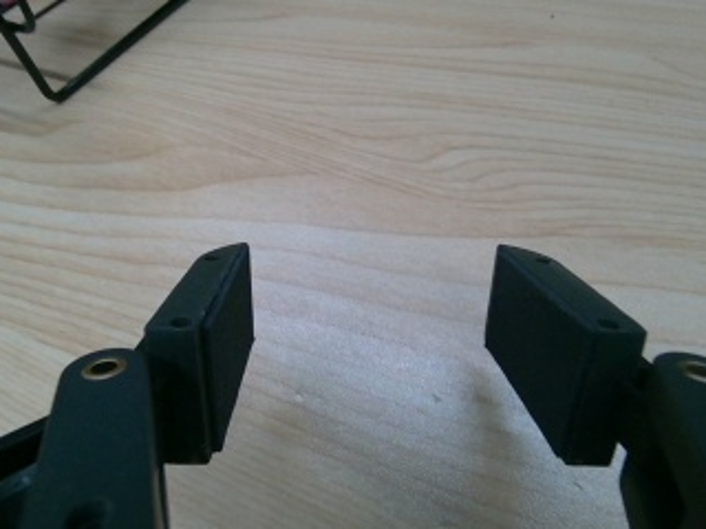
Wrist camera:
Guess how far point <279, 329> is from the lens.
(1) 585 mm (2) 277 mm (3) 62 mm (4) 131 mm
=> 4
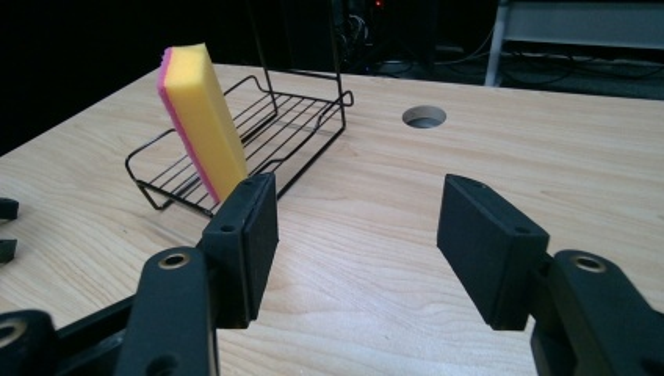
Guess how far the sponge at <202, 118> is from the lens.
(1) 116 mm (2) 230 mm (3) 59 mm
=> 2
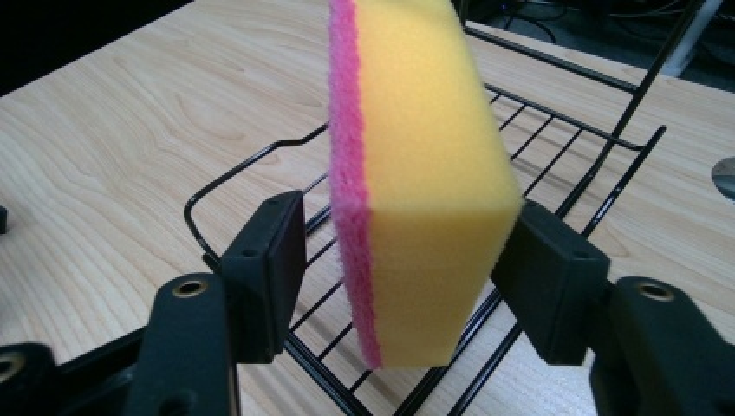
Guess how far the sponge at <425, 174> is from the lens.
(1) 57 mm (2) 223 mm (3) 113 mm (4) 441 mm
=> 1
